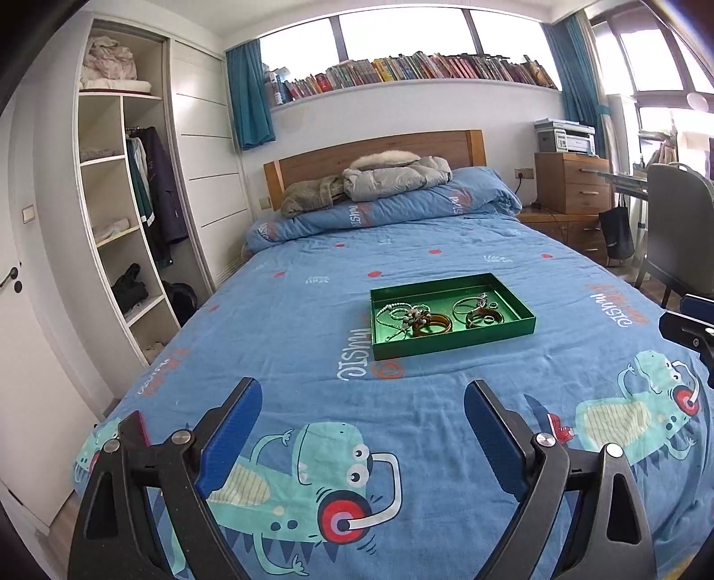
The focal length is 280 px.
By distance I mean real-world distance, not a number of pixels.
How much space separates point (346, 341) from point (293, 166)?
1.659 metres

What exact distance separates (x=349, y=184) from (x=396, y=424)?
128.8 cm

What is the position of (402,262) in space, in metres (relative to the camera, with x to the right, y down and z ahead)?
(0.125, -0.134, 0.866)

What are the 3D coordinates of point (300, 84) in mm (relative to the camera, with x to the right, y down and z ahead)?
(-457, -1611, 1511)

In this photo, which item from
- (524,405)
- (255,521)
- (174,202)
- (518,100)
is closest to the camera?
(255,521)

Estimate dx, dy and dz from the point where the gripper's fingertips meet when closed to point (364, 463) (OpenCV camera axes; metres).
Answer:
(0.002, 0.160, 0.165)

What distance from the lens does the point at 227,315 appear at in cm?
76.5

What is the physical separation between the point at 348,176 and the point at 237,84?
1.288 m

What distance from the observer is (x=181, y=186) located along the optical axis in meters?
1.179

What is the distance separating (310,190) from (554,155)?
163.3 centimetres

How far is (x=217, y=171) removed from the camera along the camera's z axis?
1.498 m

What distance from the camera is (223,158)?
154.4 centimetres

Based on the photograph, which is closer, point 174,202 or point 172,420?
point 172,420

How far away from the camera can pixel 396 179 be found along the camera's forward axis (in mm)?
1321

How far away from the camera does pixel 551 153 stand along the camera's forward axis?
1340 millimetres

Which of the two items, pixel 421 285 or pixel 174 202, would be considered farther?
pixel 174 202

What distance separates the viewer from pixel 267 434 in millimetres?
353

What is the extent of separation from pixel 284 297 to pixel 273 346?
0.808 feet

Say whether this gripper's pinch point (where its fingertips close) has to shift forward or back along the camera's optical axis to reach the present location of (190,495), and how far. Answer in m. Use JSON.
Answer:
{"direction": "back", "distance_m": 0.084}

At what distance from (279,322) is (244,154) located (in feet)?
5.743

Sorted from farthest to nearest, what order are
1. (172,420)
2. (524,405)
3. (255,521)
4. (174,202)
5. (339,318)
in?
1. (174,202)
2. (339,318)
3. (172,420)
4. (524,405)
5. (255,521)

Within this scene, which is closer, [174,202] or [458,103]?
[174,202]

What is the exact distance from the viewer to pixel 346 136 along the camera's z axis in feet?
5.427

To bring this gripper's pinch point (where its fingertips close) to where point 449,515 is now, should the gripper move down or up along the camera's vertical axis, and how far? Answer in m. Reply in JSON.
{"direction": "down", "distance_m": 0.187}

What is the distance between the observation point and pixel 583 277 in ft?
1.857

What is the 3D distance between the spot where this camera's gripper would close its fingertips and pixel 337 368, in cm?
33.6

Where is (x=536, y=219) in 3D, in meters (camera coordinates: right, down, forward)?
(1.105, -0.536, 1.441)
